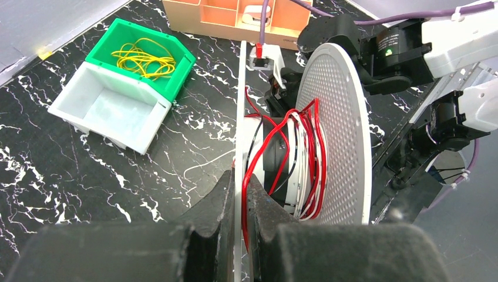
[request] Does the perforated flange appear to the left or to the right of the green bin seen at 125,32 in the frame?
[reply] right
[request] Judging by the image, which way, down or up, should the green bin seen at 125,32 go to reach the perforated flange?
[reply] down
[request] With respect to the green bin seen at 125,32, where is the perforated flange in depth from the camera: closer or farther?
[reply] closer
